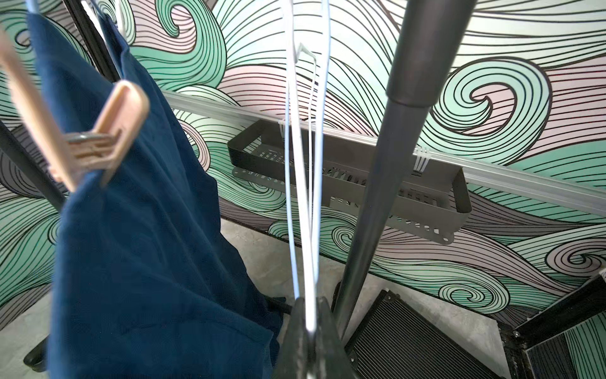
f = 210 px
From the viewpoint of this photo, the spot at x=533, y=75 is 0.29 meters away.
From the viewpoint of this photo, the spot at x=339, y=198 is 0.35 meters away.
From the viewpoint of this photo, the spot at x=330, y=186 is 0.34 meters away.
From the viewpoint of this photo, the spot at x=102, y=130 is 0.09 meters away.
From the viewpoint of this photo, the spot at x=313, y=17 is 0.36 meters away.
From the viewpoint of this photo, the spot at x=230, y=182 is 0.69 meters away.
